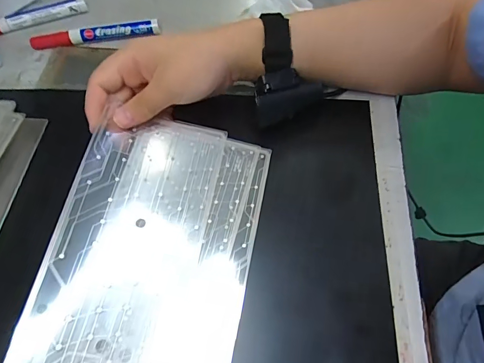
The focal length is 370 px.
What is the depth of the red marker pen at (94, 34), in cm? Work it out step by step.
Opposite edges: (29, 43), (158, 26)
Physical size parallel to the image plane ~ 15.0 cm
Apparent size = sqrt((158 - 29)**2 + (43 - 26)**2) = 130 px
Depth = focal length * physical size / apparent size = 370 * 15.0 / 130 = 42.7 cm
